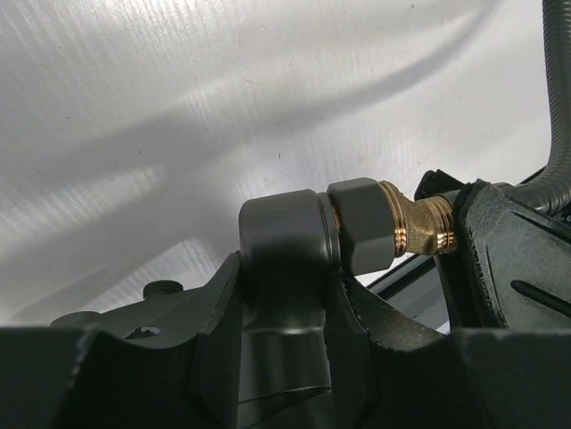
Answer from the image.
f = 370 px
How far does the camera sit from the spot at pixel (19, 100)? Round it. 14 cm
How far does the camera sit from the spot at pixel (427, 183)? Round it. 14 cm
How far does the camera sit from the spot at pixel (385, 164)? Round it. 26 cm
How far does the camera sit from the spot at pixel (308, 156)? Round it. 22 cm
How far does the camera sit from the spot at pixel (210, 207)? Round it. 20 cm
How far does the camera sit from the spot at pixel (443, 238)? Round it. 12 cm
